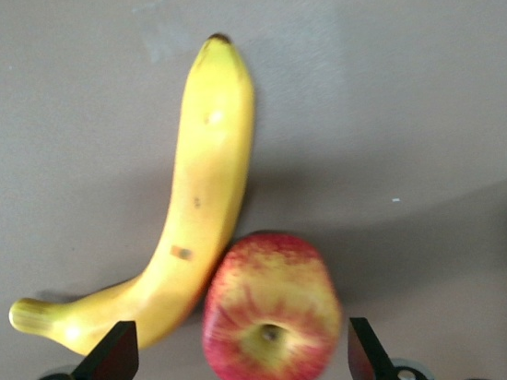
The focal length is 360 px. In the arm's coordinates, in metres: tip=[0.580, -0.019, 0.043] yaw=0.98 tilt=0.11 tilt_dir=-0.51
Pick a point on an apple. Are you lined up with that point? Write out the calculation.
Apple: pixel (271, 313)
Where the gripper would land: (244, 327)
Offset right in the image ≈ 0.012 m
Offset up in the image ≈ 0.012 m
Image right, in the arm's axes = (cos(yaw), sin(yaw)) = (cos(0.98), sin(0.98)) = (0.557, 0.830)
Image up, in the arm's axes = (-sin(yaw), cos(yaw)) = (-0.830, 0.557)
Move = offset right × image right + offset up × image up = 0.012 × (0.557, 0.830) + 0.012 × (-0.830, 0.557) = (-0.003, 0.017) m
Target = tip + move = (0.580, -0.019) + (-0.003, 0.017) = (0.577, -0.002) m
Distance to move = √((-0.003)² + 0.017²) = 0.017 m
Lined up (within 0.02 m)? 0.017 < 0.02, so yes
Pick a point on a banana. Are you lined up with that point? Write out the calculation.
Banana: pixel (191, 216)
Where the gripper would land: (244, 327)
Offset right in the image ≈ -0.025 m
Offset up in the image ≈ 0.048 m
Image right, in the arm's axes = (cos(yaw), sin(yaw)) = (cos(0.98), sin(0.98)) = (0.557, 0.830)
Image up, in the arm's axes = (-sin(yaw), cos(yaw)) = (-0.830, 0.557)
Move = offset right × image right + offset up × image up = -0.025 × (0.557, 0.830) + 0.048 × (-0.830, 0.557) = (-0.054, 0.006) m
Target = tip + move = (0.580, -0.019) + (-0.054, 0.006) = (0.526, -0.013) m
Distance to move = √((-0.054)² + 0.006²) = 0.054 m
Lined up (within 0.02 m)? 0.054 ≥ 0.02, so no
